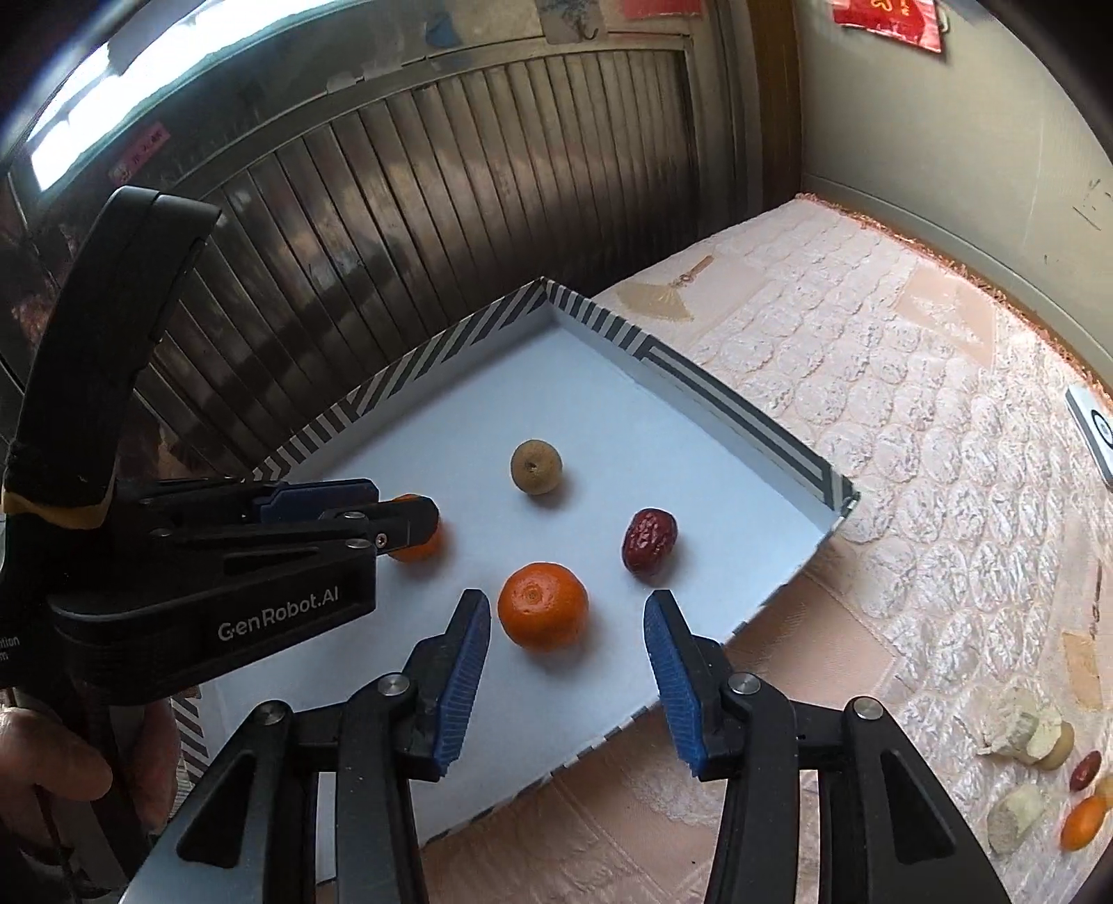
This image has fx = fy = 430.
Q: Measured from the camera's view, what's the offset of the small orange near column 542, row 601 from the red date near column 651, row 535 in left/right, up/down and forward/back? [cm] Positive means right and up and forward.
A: (-4.1, -2.2, -1.5)
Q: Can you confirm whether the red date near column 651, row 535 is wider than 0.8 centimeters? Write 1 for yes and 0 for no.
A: 1
